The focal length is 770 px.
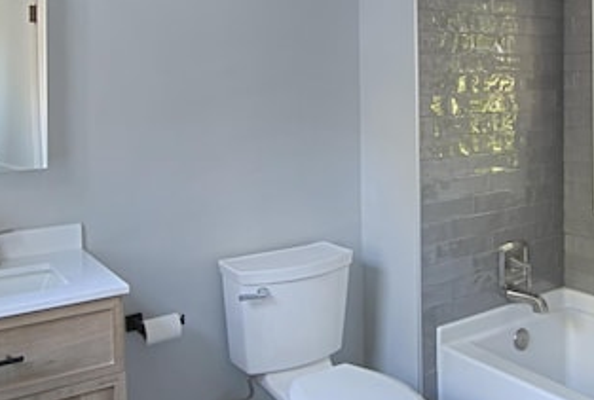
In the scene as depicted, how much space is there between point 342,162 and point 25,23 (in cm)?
130

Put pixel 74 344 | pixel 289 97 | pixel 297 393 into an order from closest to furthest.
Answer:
pixel 74 344 → pixel 297 393 → pixel 289 97

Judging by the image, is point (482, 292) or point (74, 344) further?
point (482, 292)

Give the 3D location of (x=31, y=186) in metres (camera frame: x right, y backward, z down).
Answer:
(-0.83, -2.43, -0.04)

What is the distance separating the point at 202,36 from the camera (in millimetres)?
2684

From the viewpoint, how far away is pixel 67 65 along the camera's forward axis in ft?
8.05

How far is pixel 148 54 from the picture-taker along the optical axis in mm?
2589

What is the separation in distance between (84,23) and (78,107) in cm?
27

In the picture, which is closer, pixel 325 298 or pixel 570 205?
pixel 325 298

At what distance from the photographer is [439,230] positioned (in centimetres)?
294

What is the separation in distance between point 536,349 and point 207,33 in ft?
6.13

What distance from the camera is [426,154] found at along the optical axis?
287cm

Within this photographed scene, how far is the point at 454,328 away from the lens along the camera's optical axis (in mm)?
2993

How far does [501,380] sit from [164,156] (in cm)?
141

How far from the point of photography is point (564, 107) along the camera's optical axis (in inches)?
131

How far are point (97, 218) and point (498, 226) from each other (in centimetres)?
160

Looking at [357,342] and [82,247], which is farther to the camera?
[357,342]

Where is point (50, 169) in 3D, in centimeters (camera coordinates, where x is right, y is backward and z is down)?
(-78, -246, -10)

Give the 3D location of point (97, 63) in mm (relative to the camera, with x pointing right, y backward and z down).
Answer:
(-643, -2501, -443)

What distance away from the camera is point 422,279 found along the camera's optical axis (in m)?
2.91

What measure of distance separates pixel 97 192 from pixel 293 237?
30.9 inches

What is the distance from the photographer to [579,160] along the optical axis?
3.30m

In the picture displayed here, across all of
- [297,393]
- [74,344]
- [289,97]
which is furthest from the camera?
[289,97]
